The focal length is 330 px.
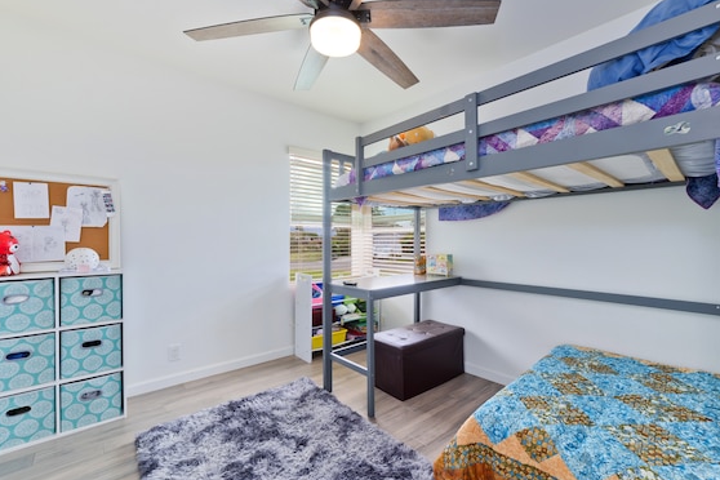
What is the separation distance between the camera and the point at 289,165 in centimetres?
325

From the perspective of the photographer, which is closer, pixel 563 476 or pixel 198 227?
pixel 563 476

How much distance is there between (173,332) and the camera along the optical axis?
8.62ft

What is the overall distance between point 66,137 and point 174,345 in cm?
164

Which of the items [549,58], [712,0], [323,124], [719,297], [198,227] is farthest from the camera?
[323,124]

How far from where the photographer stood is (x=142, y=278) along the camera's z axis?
250cm

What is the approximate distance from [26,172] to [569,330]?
3.68 meters

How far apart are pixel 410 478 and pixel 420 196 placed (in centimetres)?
163

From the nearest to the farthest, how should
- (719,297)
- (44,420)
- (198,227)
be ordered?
(719,297)
(44,420)
(198,227)

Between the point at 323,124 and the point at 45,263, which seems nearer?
the point at 45,263

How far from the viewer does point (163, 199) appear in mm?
2591

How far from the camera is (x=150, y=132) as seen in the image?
2546mm

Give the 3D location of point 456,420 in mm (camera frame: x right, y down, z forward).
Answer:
(628, 1168, 2075)

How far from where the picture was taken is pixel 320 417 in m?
2.10

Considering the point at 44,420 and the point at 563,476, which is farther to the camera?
the point at 44,420

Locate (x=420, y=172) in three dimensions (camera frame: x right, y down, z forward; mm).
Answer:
(312, -347, 1663)

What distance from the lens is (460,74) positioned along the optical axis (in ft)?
8.73

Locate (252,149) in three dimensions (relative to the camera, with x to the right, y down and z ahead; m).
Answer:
(-0.97, -0.83, 3.02)

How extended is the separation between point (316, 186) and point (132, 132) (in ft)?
5.26

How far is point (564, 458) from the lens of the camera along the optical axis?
110cm

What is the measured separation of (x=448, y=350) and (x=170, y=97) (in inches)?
119

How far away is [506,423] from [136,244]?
2.63m

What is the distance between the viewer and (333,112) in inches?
137
